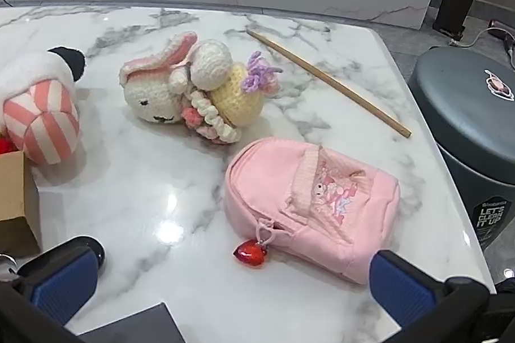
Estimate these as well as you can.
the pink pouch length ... 12 cm
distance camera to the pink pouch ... 26 cm
